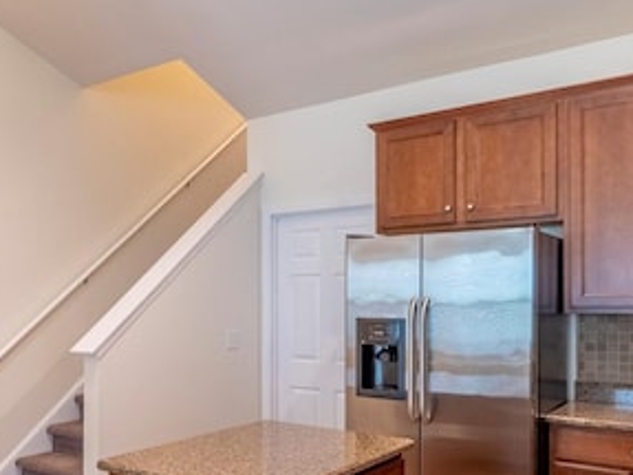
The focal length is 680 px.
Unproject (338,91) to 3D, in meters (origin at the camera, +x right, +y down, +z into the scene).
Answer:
(0.11, -0.88, 4.45)

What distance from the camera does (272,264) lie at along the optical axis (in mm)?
4727

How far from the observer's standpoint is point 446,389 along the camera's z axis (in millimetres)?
3171

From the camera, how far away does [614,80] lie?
10.9 feet

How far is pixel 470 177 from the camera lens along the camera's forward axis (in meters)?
3.62

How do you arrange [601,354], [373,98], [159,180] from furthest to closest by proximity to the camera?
[159,180] → [373,98] → [601,354]

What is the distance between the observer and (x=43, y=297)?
4.42m

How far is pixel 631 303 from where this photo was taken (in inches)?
126

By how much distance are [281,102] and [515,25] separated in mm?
1549

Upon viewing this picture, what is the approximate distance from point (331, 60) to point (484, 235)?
1.60 m

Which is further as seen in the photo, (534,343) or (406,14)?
(406,14)

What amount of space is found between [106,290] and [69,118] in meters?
1.26

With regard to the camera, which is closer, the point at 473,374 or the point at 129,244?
the point at 473,374

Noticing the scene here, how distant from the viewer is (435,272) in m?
3.24

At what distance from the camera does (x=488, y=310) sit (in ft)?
10.2

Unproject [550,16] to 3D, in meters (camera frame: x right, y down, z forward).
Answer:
(1.08, -1.03, 3.64)

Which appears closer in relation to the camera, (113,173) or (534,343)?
(534,343)

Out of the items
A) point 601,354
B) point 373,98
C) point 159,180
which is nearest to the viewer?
point 601,354

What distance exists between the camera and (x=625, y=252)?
3242 mm

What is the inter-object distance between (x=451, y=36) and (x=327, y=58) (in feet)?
2.33

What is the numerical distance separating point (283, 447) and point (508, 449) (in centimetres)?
123

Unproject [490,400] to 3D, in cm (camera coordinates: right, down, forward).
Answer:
(75, 73, 308)

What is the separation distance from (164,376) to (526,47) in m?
2.63
